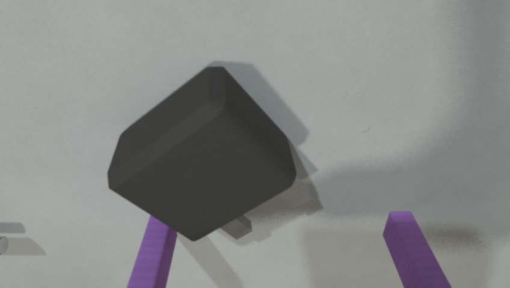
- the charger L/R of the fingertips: Left.
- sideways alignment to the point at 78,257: Left 7.4 cm.
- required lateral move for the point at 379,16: Right.
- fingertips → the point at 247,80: 4.8 cm.
